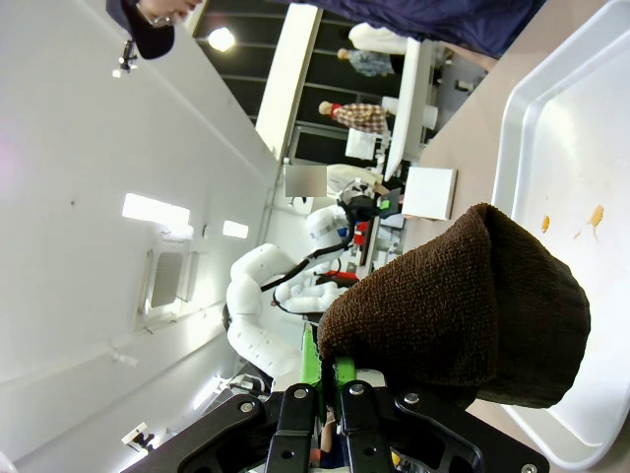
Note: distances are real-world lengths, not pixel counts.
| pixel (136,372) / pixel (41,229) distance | 168.1 centimetres |
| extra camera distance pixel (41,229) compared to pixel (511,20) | 107.7 centimetres |
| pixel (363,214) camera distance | 119.7 centimetres |
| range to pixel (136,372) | 273.4 centimetres |
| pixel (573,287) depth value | 12.5 centimetres |
